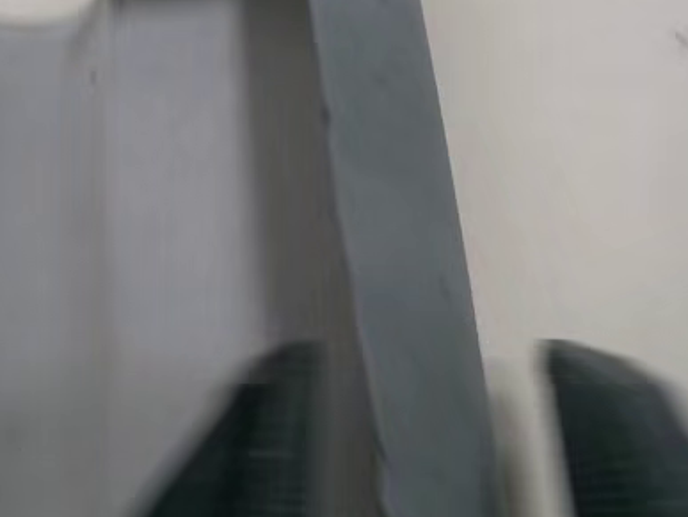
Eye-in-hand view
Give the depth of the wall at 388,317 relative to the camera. 0.088 metres.
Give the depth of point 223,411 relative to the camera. 0.081 metres.
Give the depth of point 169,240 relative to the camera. 0.126 metres.
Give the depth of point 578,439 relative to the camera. 0.081 metres.
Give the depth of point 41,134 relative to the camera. 0.142 metres.
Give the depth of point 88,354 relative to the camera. 0.125 metres.
